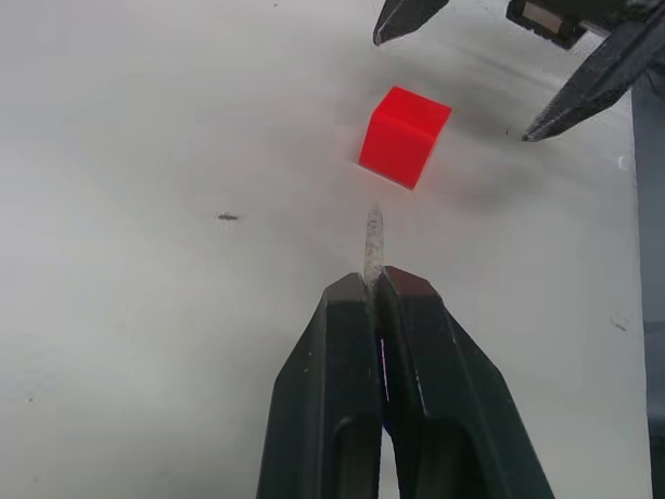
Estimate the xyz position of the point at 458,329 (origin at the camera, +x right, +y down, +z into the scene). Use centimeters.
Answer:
(2.0, 1.3, 6.9)

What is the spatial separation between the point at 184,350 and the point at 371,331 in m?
0.08

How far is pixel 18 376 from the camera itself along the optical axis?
0.393 ft

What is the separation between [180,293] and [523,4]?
18.1 cm

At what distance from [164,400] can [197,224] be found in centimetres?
6.5

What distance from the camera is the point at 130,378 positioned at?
123 millimetres

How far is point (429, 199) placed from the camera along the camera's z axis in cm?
18.8

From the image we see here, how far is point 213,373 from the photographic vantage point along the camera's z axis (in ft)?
0.41

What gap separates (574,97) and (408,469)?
0.425 ft

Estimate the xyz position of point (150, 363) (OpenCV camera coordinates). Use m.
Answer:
(-0.054, 0.034, 0.125)

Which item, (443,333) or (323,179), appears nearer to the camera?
(443,333)

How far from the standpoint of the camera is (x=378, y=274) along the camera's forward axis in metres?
0.09

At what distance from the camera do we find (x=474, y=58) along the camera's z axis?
0.26 meters

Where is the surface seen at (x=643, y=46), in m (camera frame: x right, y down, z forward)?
(0.103, -0.068, 0.139)

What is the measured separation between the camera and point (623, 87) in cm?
14.0

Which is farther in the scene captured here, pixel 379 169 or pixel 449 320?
pixel 379 169

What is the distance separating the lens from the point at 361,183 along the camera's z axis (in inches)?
7.36

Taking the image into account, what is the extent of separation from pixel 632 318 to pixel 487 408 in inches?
5.82

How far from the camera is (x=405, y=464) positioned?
64 millimetres

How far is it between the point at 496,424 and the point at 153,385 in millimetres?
98

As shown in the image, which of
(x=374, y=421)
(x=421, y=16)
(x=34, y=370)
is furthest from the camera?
(x=421, y=16)

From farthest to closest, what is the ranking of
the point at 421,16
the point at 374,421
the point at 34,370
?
1. the point at 421,16
2. the point at 34,370
3. the point at 374,421

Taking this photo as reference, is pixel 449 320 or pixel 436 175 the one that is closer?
pixel 449 320
